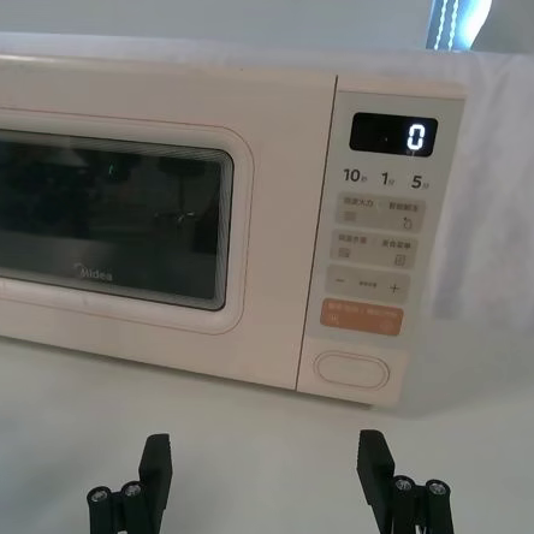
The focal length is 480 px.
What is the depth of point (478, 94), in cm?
54.1
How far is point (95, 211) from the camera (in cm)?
36.7
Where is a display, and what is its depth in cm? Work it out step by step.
Pixel: (378, 132)
Endpoints: (352, 131), (435, 138)
Span in pixels = sqrt((435 - 352)^2 + (138 - 131)^2) = 83 px
True span: about 5.1 cm
Depth = focal length * true span / span in pixels = 480 * 5.1 / 83 = 29.5 cm
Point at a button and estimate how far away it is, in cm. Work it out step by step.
Pixel: (334, 367)
Endpoints: (315, 363), (388, 376)
Span in pixels = sqrt((388 - 315)^2 + (376 - 363)^2) = 74 px
True span: about 5.6 cm
Depth = focal length * true span / span in pixels = 480 * 5.6 / 74 = 36.3 cm
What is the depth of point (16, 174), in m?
0.37
